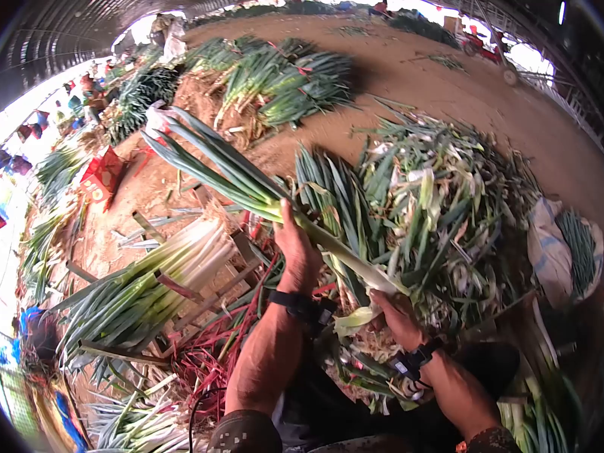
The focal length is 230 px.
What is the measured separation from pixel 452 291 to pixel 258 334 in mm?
815

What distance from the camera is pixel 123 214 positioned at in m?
1.230

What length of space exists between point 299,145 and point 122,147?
75.19 inches

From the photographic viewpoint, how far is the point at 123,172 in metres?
1.443

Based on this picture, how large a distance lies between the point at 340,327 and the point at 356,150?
1101 millimetres

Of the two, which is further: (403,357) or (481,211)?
(481,211)

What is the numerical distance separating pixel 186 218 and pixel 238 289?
0.525 metres

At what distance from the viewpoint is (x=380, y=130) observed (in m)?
1.384

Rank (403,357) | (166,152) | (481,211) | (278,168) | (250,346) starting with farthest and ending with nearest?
(278,168)
(481,211)
(166,152)
(403,357)
(250,346)

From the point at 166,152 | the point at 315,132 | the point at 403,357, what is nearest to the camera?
the point at 403,357

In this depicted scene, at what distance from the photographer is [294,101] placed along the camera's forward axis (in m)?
1.397

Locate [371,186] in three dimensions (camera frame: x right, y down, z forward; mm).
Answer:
(329, -189, 1047)

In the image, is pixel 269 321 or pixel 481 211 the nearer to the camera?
pixel 269 321

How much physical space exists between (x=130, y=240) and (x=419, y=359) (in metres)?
1.456

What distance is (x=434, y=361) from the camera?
0.296 metres

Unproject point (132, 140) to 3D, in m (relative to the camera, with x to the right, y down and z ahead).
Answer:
(-1.743, -0.877, 1.780)

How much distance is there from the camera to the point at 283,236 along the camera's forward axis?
1.313ft

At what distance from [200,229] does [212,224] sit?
0.052m

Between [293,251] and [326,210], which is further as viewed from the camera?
[326,210]

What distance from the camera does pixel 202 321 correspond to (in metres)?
0.831

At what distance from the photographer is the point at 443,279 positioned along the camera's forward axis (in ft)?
2.626

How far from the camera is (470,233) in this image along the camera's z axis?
0.765 metres

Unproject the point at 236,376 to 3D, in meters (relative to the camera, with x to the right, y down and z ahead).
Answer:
(-0.095, 0.215, 0.272)
